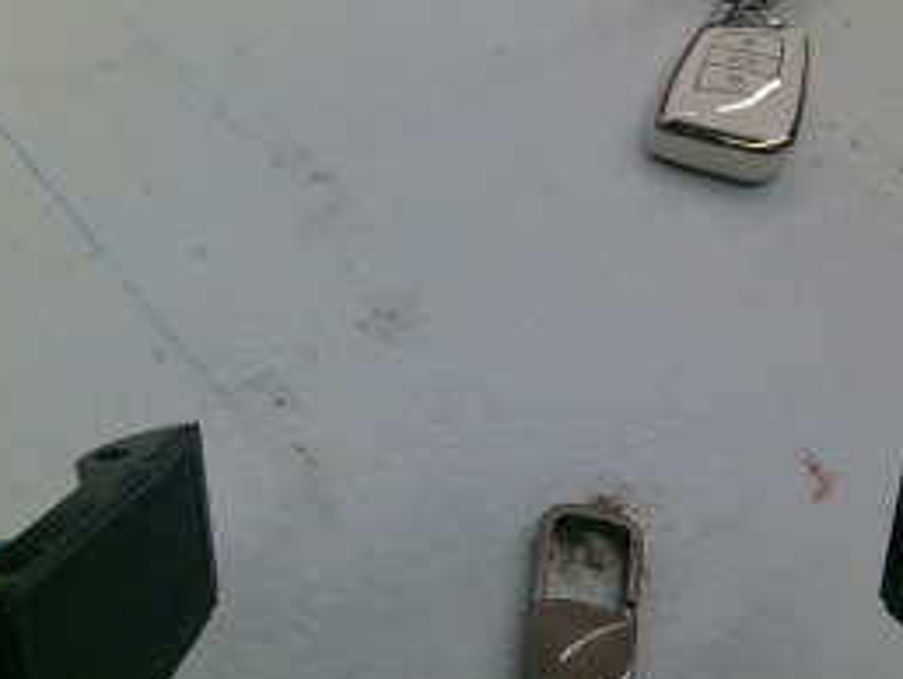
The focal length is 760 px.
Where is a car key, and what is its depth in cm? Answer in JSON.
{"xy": [722, 131], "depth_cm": 21.1}
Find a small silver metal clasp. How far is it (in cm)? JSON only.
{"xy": [579, 635], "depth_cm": 13.9}
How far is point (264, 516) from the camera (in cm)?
15.8
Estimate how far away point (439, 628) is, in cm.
14.7
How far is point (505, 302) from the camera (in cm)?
19.3
